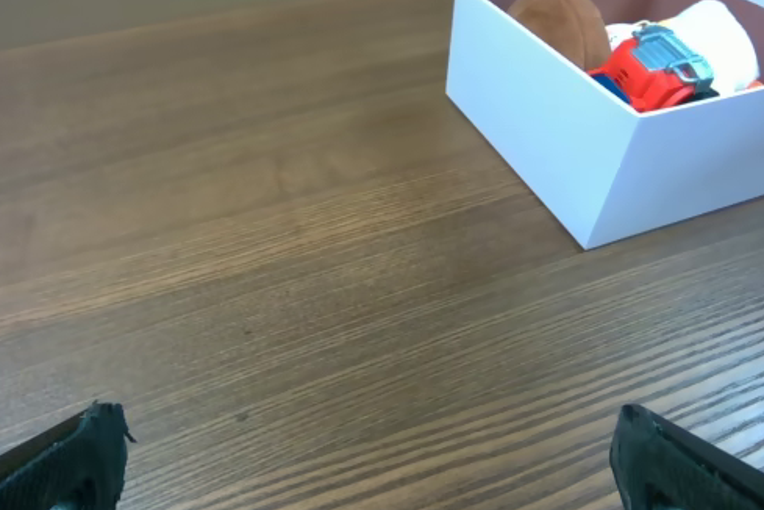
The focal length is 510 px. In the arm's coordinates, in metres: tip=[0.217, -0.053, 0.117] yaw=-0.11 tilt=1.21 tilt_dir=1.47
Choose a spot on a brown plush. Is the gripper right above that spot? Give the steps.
Brown plush: at (555, 11)
Spot straight below the gripper: below the image
Offset right in the image ≈ 0.115 m
Offset up in the image ≈ 0.293 m
Image right, in the arm's axes = (cos(yaw), sin(yaw)) = (cos(-0.11), sin(-0.11)) = (0.994, -0.110)
Image up, in the arm's axes = (-sin(yaw), cos(yaw)) = (0.110, 0.994)
Move = offset right × image right + offset up × image up = 0.115 × (0.994, -0.110) + 0.293 × (0.110, 0.994) = (0.147, 0.279) m
New position = tip + move = (0.217, -0.053) + (0.147, 0.279) = (0.364, 0.226) m
Distance to move = √(0.147² + 0.279²) = 0.315 m
Lined up (within 0.02 m)? 0.315 ≥ 0.02, so no
